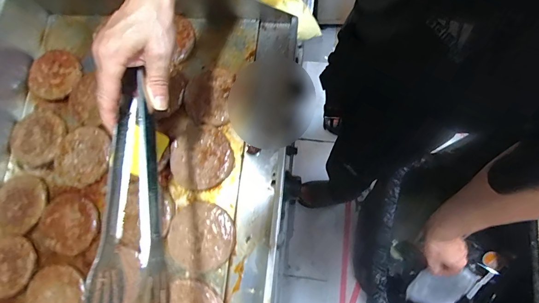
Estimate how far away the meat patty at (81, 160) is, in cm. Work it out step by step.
Edge pixels: (81, 126), (81, 188)
Physical size ~ 10.1 cm
Size in pixels = 188 - 126 = 62 px
Focal length ~ 300 px
Depth = focal length * physical size / size in pixels = 300 * 10.1 / 62 = 48.9 cm
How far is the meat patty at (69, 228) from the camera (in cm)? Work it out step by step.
Edge pixels: (32, 232), (98, 232)
Physical size ~ 10.4 cm
Size in pixels = 98 - 32 = 66 px
Depth = focal length * physical size / size in pixels = 300 * 10.4 / 66 = 47.3 cm
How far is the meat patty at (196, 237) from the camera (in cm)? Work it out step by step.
Edge pixels: (202, 201), (202, 273)
Physical size ~ 10.9 cm
Size in pixels = 273 - 201 = 72 px
Depth = focal length * physical size / size in pixels = 300 * 10.9 / 72 = 45.4 cm
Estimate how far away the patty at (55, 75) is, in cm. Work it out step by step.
Edge pixels: (28, 74), (82, 74)
Physical size ~ 9.6 cm
Size in pixels = 82 - 28 = 54 px
Depth = focal length * physical size / size in pixels = 300 * 9.6 / 54 = 53.3 cm
